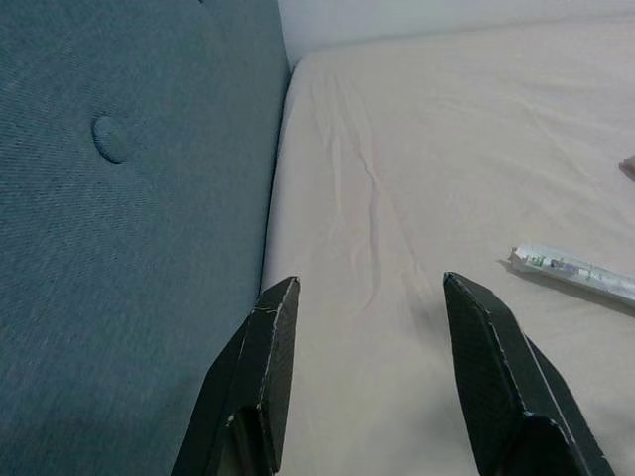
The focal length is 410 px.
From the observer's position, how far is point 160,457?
7.09 inches

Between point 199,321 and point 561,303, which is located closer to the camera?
point 199,321

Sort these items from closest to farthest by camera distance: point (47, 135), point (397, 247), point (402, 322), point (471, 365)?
point (471, 365) → point (47, 135) → point (402, 322) → point (397, 247)

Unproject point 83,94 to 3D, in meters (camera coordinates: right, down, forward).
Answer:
(-0.093, -0.055, 0.158)

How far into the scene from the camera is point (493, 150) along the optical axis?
0.55 m

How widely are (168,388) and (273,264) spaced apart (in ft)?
0.76

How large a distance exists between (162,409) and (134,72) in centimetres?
15.9

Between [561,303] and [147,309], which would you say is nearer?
[147,309]

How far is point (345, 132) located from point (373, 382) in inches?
15.47

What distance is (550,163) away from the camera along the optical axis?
0.52 meters

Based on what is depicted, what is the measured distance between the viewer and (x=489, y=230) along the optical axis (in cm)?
43.9

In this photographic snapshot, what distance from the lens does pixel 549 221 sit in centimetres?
44.2

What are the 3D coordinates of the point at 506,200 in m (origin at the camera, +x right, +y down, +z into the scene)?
(0.213, -0.042, 0.472)

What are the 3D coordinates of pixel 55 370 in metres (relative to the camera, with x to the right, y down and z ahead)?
(-0.085, 0.042, 0.130)

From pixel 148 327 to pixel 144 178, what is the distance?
70 mm

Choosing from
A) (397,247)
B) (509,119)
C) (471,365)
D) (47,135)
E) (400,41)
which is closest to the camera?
(471,365)

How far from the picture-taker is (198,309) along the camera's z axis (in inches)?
9.44

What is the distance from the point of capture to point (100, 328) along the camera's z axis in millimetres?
152

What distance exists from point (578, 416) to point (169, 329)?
0.18m

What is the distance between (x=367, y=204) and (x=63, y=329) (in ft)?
1.25

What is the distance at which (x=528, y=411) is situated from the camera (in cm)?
6.6

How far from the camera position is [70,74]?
15.2 cm
